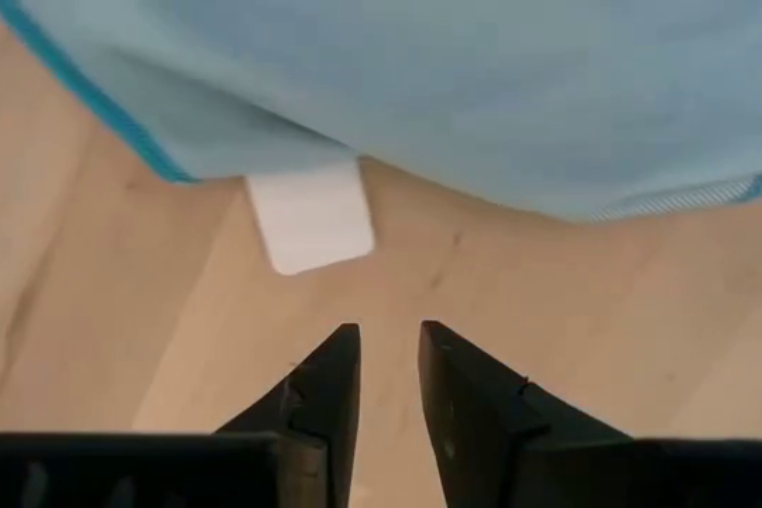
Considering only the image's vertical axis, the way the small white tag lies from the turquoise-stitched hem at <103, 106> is down.
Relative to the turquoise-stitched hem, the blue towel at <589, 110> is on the right in the image.
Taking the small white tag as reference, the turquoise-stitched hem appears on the left side in the photo.
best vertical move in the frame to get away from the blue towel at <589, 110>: down
